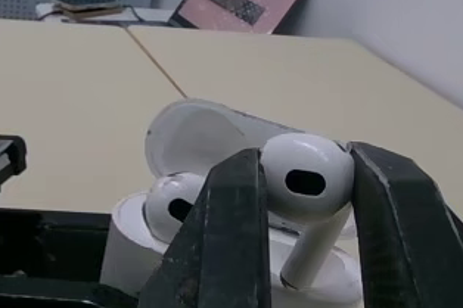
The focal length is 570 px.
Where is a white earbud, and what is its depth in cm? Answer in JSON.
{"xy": [308, 170], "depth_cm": 9.4}
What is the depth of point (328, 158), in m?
0.10
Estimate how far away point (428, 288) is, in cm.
6.3
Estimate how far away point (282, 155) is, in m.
0.10
